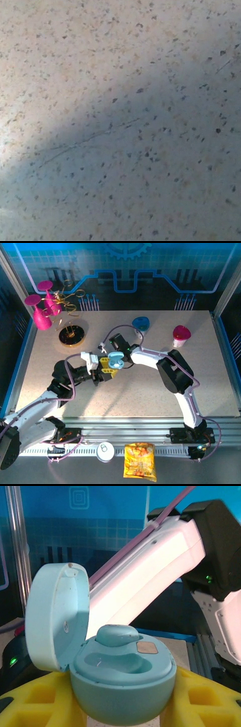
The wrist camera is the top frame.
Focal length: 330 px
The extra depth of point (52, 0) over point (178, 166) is 11.6 cm.
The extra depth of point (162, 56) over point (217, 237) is 4.7 cm.
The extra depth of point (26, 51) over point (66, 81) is 4.6 cm.
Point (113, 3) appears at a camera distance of 22.2 cm.
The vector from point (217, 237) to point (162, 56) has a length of 9.9 cm.
